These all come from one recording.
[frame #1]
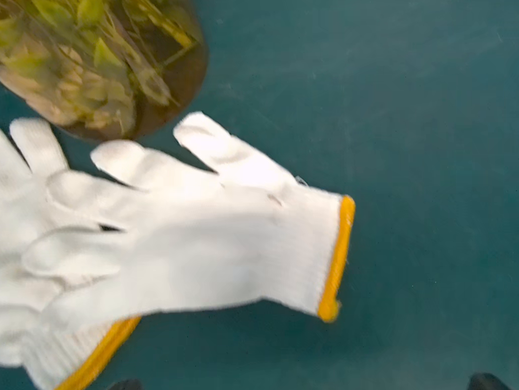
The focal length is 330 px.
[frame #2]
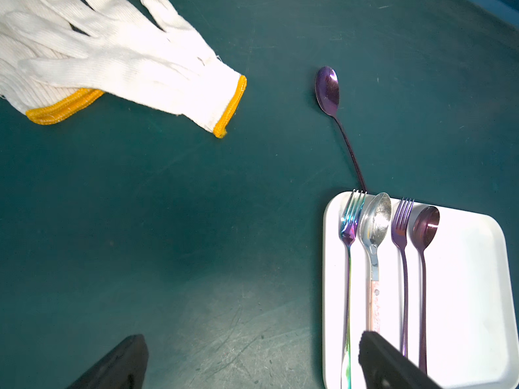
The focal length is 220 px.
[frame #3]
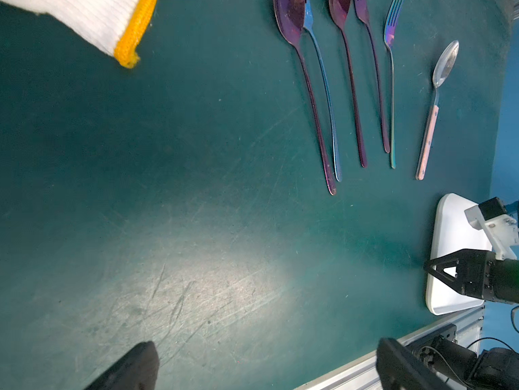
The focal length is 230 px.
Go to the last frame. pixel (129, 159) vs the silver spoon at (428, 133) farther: The silver spoon at (428, 133).
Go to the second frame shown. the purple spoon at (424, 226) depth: 282 millimeters.
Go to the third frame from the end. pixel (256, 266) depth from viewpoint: 211 millimeters.
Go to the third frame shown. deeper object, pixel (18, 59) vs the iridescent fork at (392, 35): The iridescent fork at (392, 35).
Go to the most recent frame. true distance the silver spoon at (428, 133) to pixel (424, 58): 109 millimeters.
